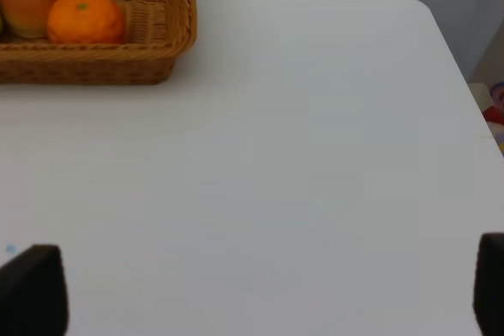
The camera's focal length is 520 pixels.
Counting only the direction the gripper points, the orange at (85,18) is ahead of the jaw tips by 40.6cm.
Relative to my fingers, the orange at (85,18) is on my left.
